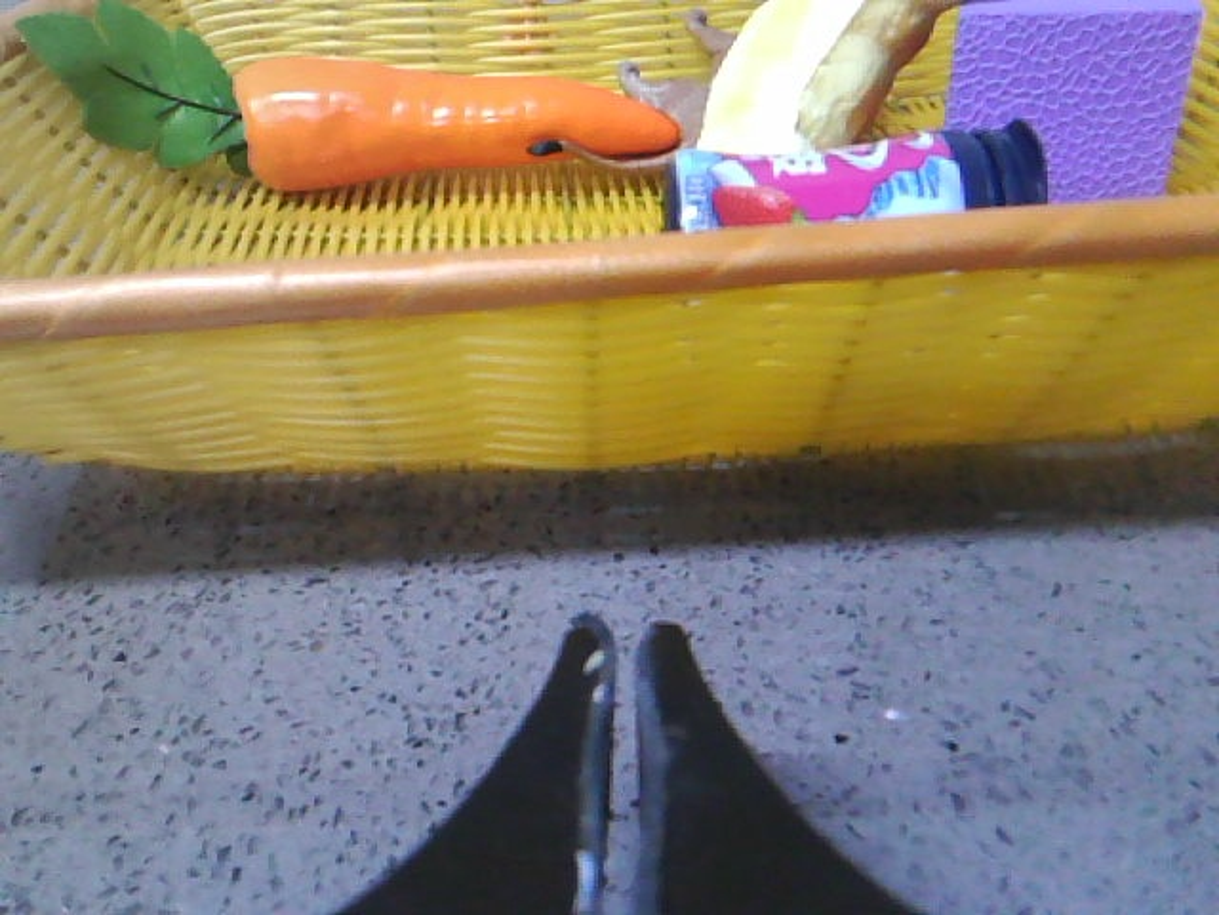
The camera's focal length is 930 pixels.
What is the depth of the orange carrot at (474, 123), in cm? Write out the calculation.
True size ≈ 13.9 cm
Endpoints: (244, 123), (675, 123)
Size in pixels = 675 − 244 = 431 px
Depth = focal length × true size ÷ size in pixels = 930 × 13.9 ÷ 431 = 30.0 cm
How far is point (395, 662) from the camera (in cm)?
16.8
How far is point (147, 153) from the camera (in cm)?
30.0
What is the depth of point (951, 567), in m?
0.183
